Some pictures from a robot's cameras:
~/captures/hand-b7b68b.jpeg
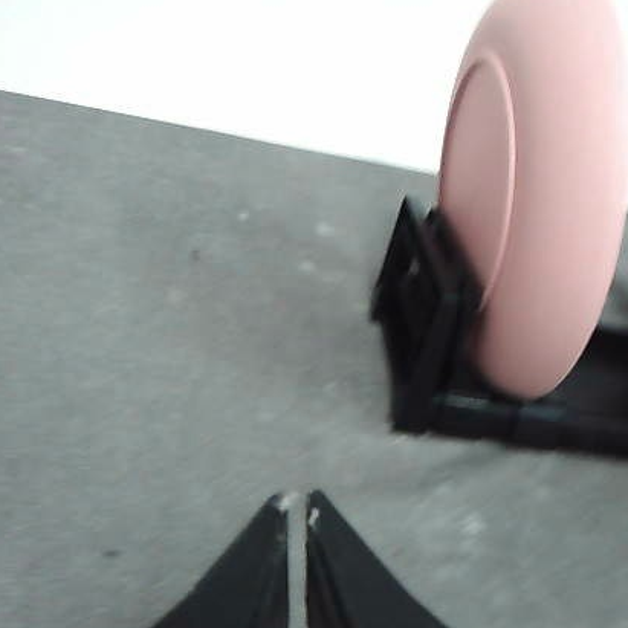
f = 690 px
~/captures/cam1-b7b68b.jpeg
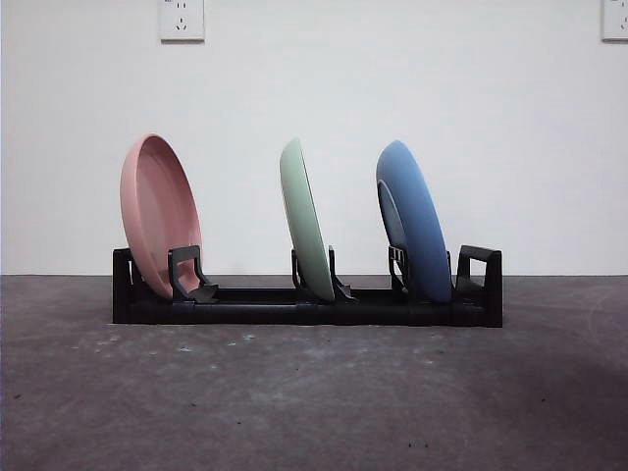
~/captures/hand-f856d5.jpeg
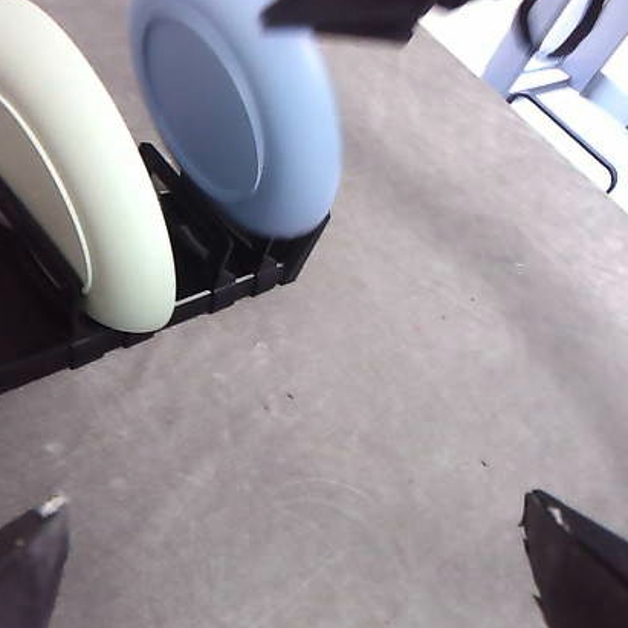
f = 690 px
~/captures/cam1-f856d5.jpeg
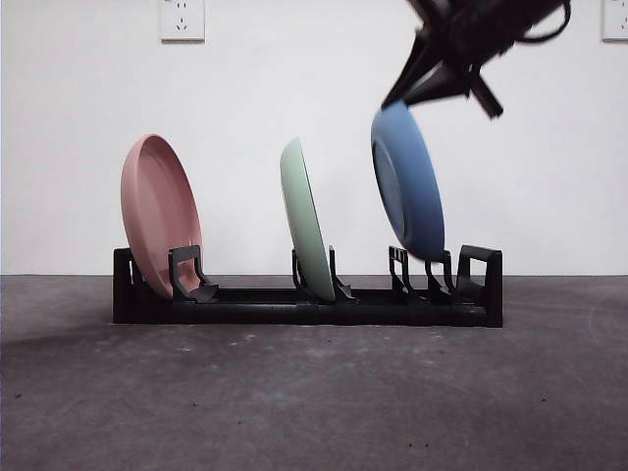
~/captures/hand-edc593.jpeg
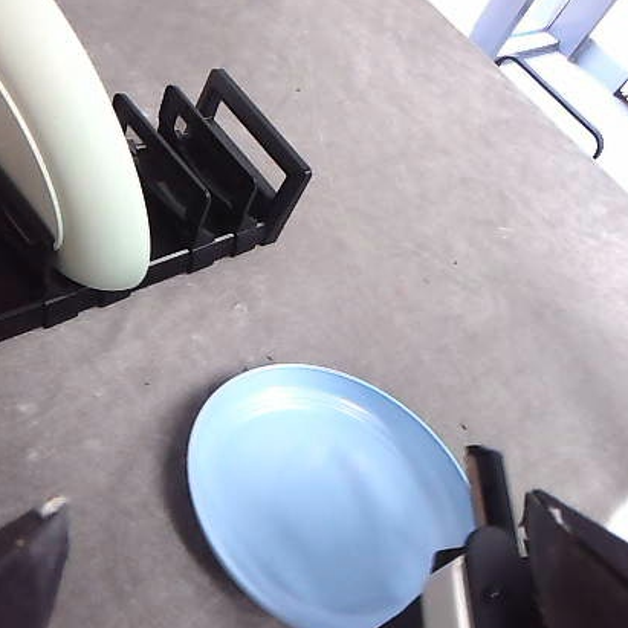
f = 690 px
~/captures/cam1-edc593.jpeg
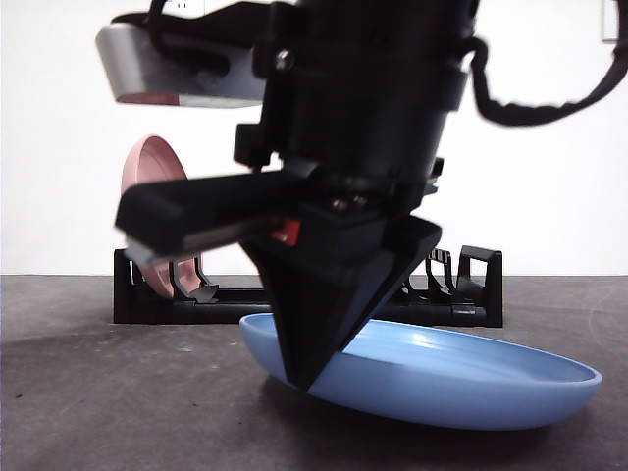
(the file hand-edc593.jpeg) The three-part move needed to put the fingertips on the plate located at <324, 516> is 1.6cm right, 18.6cm down and 27.5cm forward.
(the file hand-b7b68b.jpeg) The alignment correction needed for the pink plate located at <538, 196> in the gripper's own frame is 9.1cm right and 3.3cm up.
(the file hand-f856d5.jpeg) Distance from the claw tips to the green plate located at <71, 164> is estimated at 25.8cm.
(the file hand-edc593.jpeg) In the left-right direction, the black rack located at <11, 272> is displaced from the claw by 18.6cm left.
